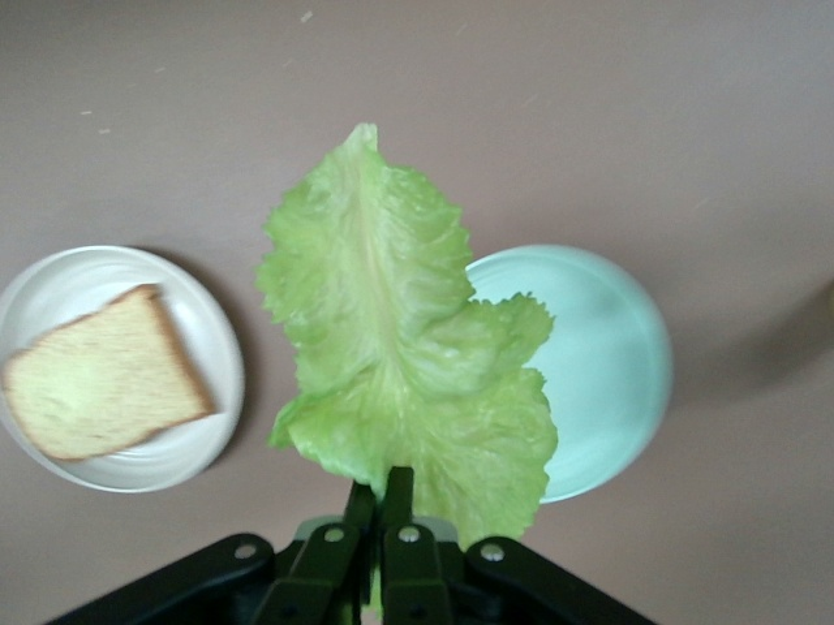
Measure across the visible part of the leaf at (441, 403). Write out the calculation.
Actual span ≈ 12.3 cm
Opposite edges: (265, 227), (540, 502)
Span in pixels = √((540 - 265)² + (502 - 227)²) = 389 px
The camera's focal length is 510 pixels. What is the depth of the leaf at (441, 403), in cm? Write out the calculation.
Distance = focal length × actual span / span in pixels = 510 × 12.3 / 389 = 16.1 cm
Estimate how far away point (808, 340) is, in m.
0.389
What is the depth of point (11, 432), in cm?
40.1
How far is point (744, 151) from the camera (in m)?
0.370
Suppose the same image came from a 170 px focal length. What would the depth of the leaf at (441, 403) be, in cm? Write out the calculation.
Distance = focal length × actual span / span in pixels = 170 × 12.3 / 389 = 5.4 cm
